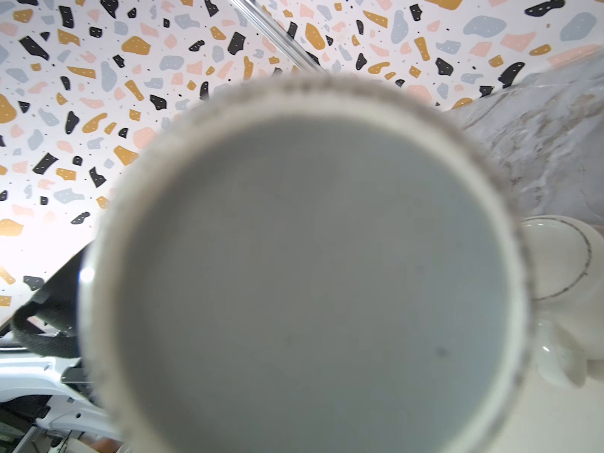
Q: Distance from camera to the spot at [591, 327]: does it exceed 400 mm?
[A] No [B] Yes
A: [A]
Q: depth check: the white mug at [576, 290] beyond the spot at [550, 93]?
[A] No [B] Yes
A: [A]
Q: Quick one: depth of the spot at [591, 336]?
[A] 176 mm [B] 278 mm
A: [A]
Q: Quick one: depth of the spot at [67, 154]?
[A] 365 mm [B] 617 mm [C] 127 mm [D] 215 mm
A: [B]
Q: For the log: distance between the spot at [550, 93] and the white mug at [576, 290]?
[A] 160 mm [B] 1593 mm [C] 344 mm [D] 740 mm
A: [C]
Q: Checking: how far is the spot at [67, 228] from my camera right now?
[A] 625 mm [B] 199 mm [C] 353 mm
A: [A]
